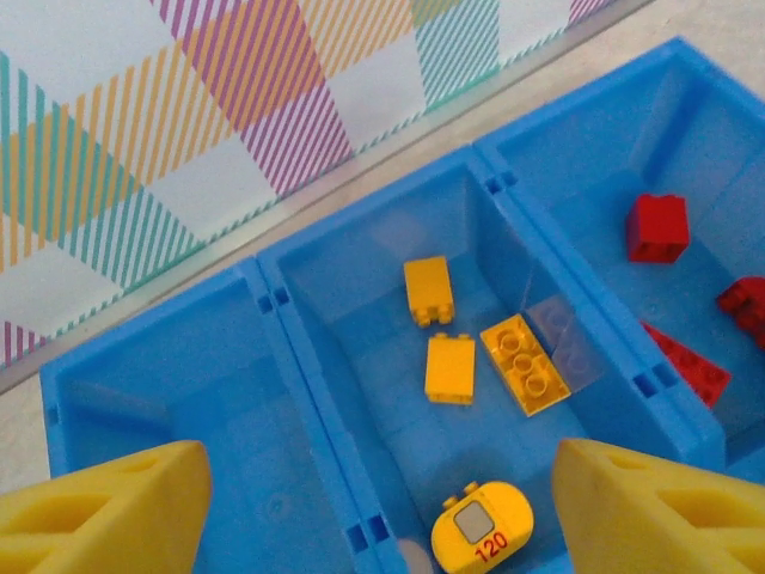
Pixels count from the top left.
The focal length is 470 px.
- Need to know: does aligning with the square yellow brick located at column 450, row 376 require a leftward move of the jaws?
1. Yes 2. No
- 2. No
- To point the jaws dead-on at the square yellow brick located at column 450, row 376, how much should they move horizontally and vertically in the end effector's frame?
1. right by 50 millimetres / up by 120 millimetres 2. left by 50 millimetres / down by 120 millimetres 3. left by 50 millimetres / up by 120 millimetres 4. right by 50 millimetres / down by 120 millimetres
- 4. right by 50 millimetres / down by 120 millimetres
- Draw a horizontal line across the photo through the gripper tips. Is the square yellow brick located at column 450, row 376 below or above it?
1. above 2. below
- 1. above
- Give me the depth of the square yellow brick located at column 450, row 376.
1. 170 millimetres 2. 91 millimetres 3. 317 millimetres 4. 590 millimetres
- 3. 317 millimetres
